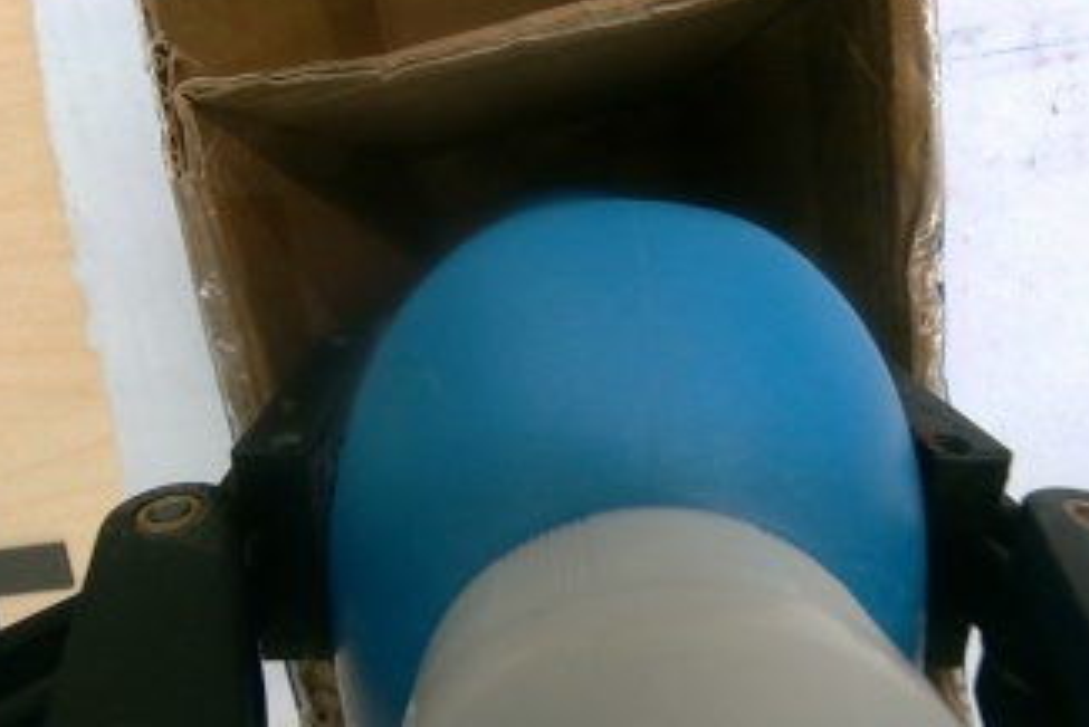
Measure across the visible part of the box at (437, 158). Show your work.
Physical size ≈ 10.0 cm
Edges: (171, 176), (933, 125)
Size in the image = √((933 − 171)² + (176 − 125)²) = 764 px
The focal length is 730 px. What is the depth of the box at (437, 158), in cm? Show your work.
Distance = focal length × physical size / size in the image = 730 × 10.0 / 764 = 9.6 cm
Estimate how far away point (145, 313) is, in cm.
28.0
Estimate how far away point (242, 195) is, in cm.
11.2
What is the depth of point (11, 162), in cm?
28.6
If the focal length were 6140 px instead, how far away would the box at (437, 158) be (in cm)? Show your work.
Distance = focal length × physical size / size in the image = 6140 × 10.0 / 764 = 80.4 cm
